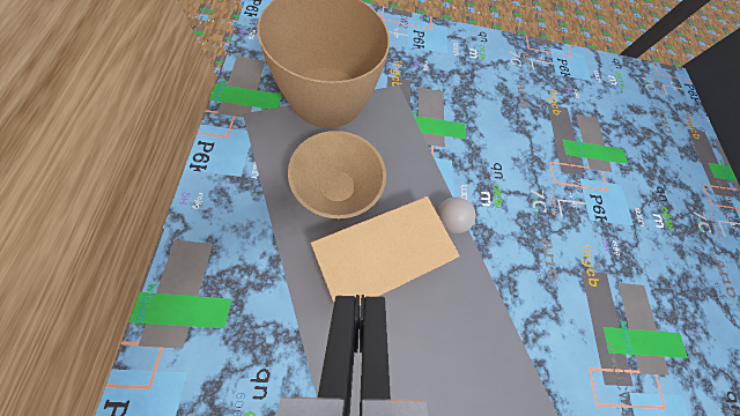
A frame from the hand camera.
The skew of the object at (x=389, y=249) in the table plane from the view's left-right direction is 24°.
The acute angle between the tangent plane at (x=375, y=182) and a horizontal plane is 51°.
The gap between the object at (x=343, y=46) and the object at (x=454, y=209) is 8 inches.
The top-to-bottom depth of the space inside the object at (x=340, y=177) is 2 inches.
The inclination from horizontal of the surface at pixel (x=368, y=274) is 0°.
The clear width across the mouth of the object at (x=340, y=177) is 5 inches.
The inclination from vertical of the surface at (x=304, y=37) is 12°.
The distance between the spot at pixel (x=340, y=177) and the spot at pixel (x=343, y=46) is 9 inches.
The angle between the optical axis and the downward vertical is 21°.
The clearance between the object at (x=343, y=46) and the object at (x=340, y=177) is 1 inch.
